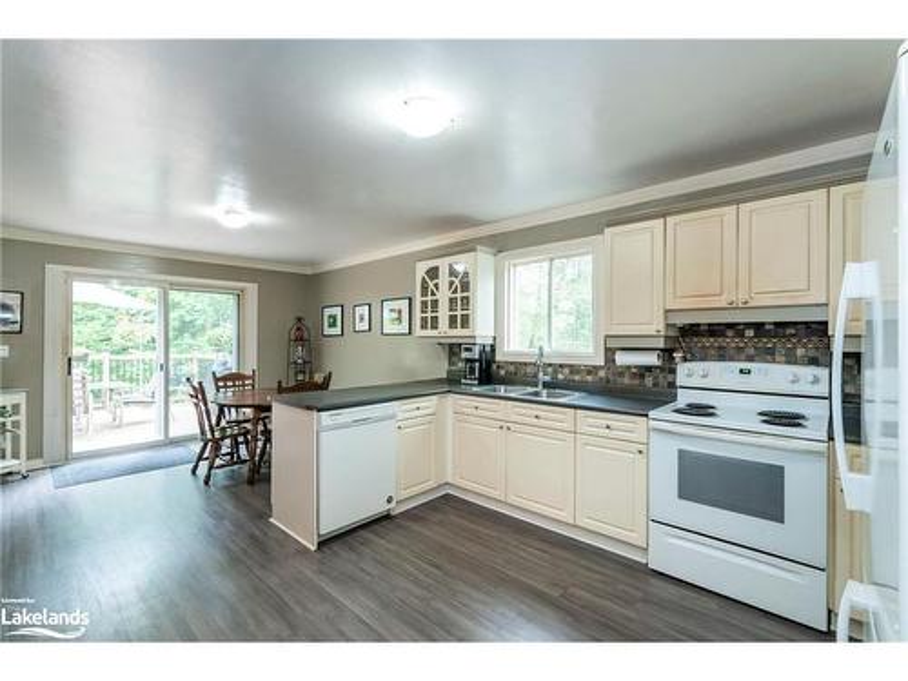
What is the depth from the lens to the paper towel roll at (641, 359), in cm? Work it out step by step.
Opposite edges: (614, 358), (663, 358)
Actual size across the line of sight ≈ 32.9 cm
Size in pixels = 663 - 614 = 49 px
Focal length ≈ 400 px
Depth = focal length × actual size / size in pixels = 400 × 32.9 / 49 = 268.6 cm
